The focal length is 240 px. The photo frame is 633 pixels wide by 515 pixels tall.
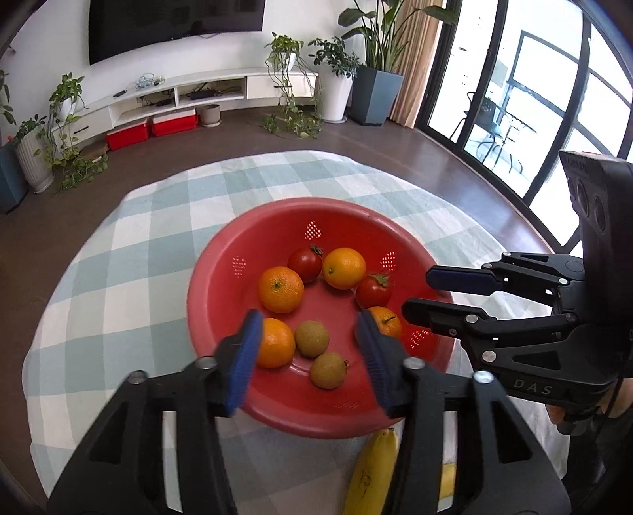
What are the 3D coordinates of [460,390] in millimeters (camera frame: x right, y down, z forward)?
(52, 46, 61)

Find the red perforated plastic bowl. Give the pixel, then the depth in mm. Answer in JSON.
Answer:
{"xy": [222, 258], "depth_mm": 180}

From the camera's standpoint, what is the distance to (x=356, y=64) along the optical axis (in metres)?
1.489

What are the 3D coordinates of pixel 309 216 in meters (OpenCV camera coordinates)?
(0.001, -0.034, 0.228)

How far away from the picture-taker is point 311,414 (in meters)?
0.114

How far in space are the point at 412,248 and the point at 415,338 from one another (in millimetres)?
79

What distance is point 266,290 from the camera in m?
0.195

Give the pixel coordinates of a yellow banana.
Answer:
(372, 472)

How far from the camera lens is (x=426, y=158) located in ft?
5.685

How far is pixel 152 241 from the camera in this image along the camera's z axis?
0.805 ft

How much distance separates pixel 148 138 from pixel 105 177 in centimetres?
52.5

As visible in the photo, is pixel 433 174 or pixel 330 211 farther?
pixel 433 174

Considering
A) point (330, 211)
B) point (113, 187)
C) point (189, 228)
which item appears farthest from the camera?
point (113, 187)

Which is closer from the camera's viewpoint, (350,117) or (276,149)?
(276,149)

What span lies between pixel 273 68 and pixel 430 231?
1.681 metres

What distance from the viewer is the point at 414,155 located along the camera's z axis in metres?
1.708

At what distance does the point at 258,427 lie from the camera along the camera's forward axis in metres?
0.146

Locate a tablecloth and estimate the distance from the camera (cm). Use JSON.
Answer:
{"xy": [131, 277], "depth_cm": 20.9}

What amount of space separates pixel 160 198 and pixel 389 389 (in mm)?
351

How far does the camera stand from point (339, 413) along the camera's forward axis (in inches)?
4.68
